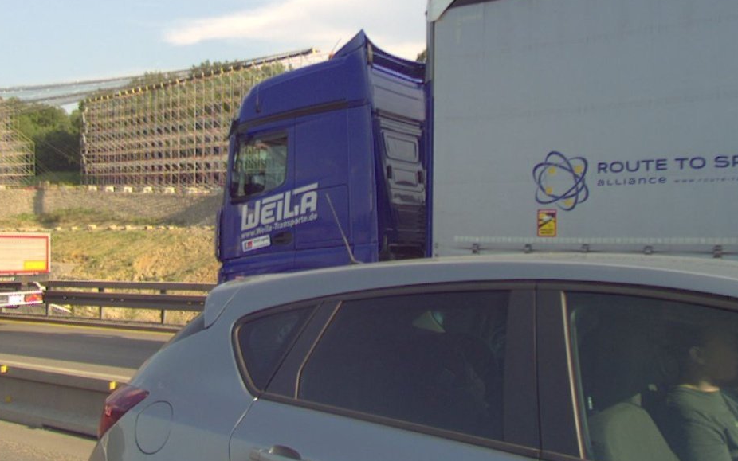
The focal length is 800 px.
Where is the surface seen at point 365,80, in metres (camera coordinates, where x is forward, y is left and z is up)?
(8.88, 0.05, 1.60)

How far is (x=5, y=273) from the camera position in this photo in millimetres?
15200

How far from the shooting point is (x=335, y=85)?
29.8 ft

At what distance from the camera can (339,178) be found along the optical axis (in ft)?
29.4

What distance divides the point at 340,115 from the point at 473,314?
707 centimetres

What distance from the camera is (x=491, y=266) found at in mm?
2699

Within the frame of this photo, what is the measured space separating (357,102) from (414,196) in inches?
64.9

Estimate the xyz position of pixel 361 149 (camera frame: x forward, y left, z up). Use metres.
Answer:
(8.86, 0.09, 0.87)

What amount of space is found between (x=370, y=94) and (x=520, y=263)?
5754mm

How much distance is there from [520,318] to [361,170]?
6.78 m

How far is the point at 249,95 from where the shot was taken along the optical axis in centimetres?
993

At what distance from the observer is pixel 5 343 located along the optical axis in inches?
512

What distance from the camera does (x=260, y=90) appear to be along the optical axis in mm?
9741

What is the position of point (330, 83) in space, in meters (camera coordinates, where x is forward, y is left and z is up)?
(9.11, 0.44, 1.62)

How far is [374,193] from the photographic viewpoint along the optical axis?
8.75 m

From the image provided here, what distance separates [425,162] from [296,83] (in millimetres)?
1840

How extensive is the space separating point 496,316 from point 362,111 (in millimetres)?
6978

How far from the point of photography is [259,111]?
9.62m
